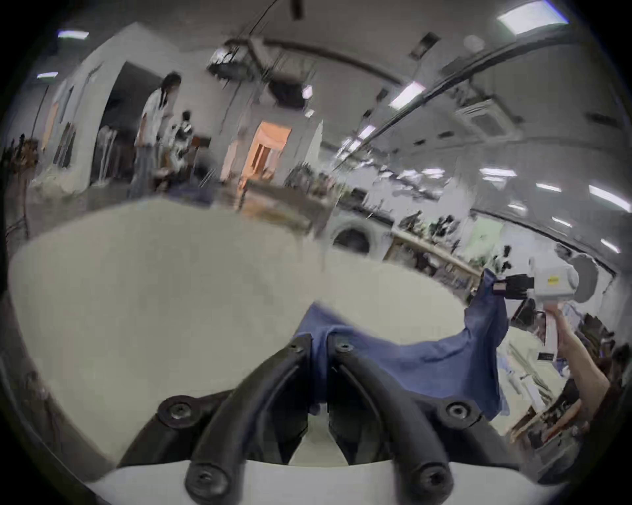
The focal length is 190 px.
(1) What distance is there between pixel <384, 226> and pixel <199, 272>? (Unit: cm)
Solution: 155.3 centimetres
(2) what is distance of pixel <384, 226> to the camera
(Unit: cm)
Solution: 164.0 centimetres
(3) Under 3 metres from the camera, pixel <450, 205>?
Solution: No
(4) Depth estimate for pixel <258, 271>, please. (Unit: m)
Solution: 0.565 metres
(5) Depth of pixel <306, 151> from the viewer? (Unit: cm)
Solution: 578.3 centimetres
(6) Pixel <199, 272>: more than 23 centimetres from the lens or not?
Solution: Yes
